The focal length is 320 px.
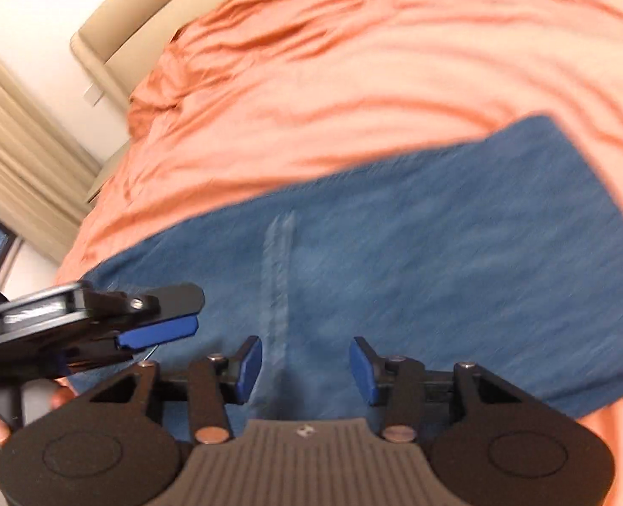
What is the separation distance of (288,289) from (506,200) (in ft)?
0.613

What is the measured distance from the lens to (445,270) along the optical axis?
20.0 centimetres

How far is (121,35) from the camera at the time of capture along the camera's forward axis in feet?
2.977

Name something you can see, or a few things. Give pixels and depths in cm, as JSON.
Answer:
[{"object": "jeans", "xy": [438, 253], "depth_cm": 21.0}]

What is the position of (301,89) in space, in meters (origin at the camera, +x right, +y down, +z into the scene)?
(-0.014, -0.257, 0.452)

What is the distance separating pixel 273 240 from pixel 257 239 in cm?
2.1

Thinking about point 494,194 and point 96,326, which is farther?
point 494,194

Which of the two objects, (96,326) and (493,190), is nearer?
(96,326)

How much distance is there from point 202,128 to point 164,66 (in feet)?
1.676

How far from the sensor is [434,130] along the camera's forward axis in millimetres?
274

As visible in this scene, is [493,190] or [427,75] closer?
[493,190]

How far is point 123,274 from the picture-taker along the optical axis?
1.231 ft

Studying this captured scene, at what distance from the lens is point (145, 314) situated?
141 millimetres

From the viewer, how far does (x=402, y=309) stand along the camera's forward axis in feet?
0.655

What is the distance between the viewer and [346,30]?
1.656 feet

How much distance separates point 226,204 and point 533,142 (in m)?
0.329

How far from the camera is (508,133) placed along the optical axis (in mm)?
229

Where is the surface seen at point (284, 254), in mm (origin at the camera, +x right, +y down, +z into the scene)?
(-24, 1, 283)
